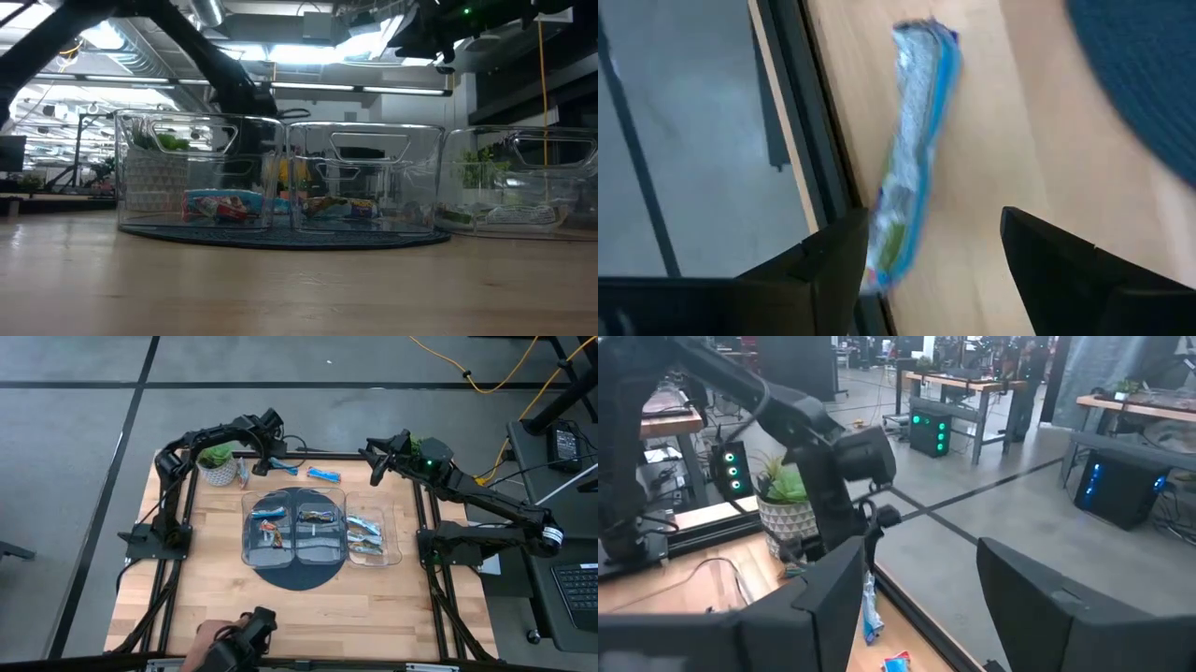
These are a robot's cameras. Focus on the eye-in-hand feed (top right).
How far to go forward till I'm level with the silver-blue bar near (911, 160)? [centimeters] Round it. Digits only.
4
